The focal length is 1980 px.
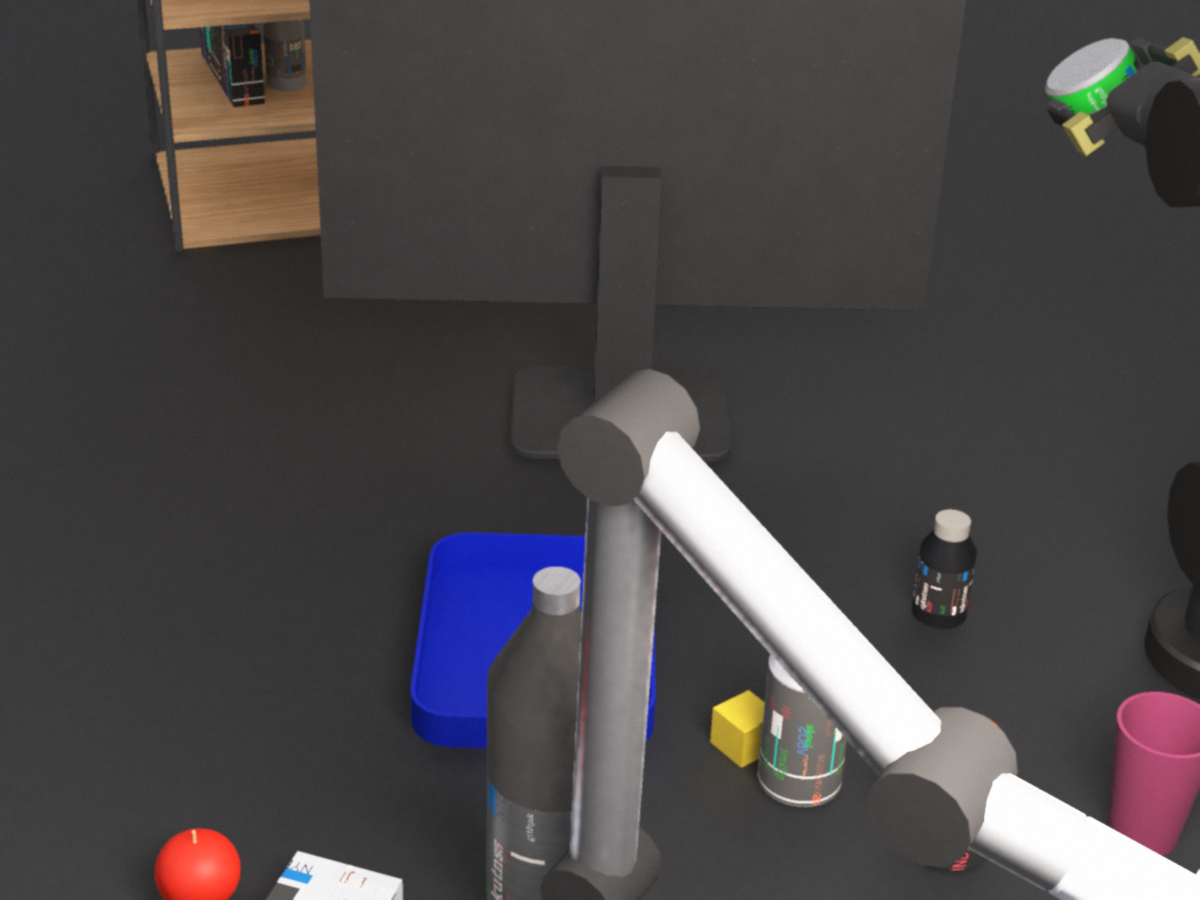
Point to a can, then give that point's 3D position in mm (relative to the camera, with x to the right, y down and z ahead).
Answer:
(1092, 75), at (454, -345, 1824)

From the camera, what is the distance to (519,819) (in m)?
1.310

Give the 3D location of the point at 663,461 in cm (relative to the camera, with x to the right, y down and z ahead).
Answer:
(3.4, 0.6, 106.7)

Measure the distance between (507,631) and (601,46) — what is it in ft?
1.765

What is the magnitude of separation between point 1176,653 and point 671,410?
2.467 feet

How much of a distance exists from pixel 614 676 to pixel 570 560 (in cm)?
63.1

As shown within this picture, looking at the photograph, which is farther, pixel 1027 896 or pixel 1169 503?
pixel 1169 503

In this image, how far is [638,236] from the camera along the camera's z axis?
187.5cm

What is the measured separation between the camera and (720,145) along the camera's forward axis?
1855 millimetres

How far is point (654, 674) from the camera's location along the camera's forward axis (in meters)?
1.619

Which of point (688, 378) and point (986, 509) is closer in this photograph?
point (986, 509)

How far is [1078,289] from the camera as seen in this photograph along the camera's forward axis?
228.8 centimetres

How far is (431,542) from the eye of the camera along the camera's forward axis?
1822 millimetres

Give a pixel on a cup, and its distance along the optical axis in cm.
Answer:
(1152, 776), 145.3 cm

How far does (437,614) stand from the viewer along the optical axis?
172.5cm

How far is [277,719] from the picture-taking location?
160.6 cm

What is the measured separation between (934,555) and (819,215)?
14.86 inches

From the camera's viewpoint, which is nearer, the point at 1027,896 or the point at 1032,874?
the point at 1032,874

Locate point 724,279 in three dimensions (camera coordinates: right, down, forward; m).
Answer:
(0.121, -0.166, 1.931)
